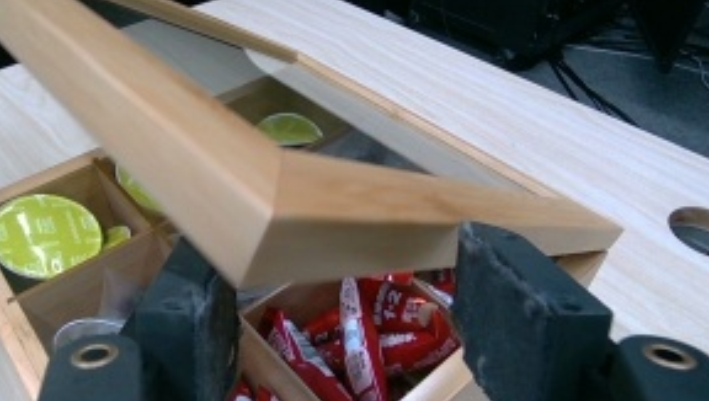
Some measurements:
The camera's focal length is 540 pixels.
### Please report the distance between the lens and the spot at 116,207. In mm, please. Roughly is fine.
around 282 mm

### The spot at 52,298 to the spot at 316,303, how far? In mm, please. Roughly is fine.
around 119 mm

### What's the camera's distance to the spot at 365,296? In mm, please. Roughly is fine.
around 228 mm

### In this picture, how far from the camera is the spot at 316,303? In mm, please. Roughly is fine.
around 247 mm

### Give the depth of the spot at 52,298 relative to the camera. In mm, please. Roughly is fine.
around 224 mm

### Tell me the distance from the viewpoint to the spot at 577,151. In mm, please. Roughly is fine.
around 441 mm

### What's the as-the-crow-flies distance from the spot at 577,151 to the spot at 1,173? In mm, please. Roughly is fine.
around 448 mm

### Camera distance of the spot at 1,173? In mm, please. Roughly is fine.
around 385 mm

